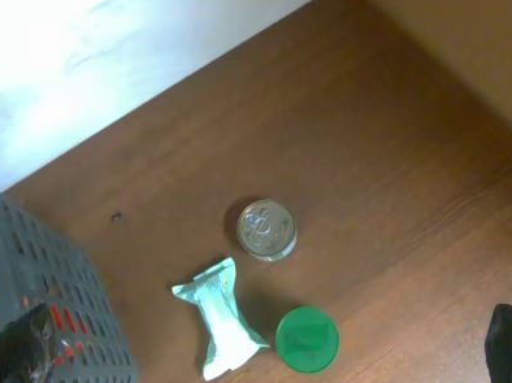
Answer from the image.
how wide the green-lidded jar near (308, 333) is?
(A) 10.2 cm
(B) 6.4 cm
B
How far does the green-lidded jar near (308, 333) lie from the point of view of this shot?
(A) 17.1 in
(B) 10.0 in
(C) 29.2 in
A
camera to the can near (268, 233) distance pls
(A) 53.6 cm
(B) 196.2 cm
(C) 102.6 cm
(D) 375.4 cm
A
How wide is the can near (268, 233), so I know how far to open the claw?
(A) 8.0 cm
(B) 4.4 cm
A
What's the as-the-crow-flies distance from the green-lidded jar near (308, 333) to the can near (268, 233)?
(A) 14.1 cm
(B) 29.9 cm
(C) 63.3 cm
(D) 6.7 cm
A
